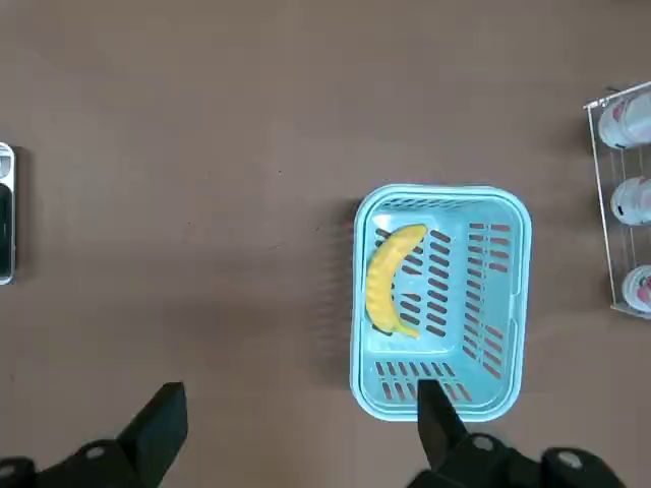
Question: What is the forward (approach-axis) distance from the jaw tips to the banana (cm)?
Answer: 40 centimetres

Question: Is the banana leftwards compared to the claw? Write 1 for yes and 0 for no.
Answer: 0

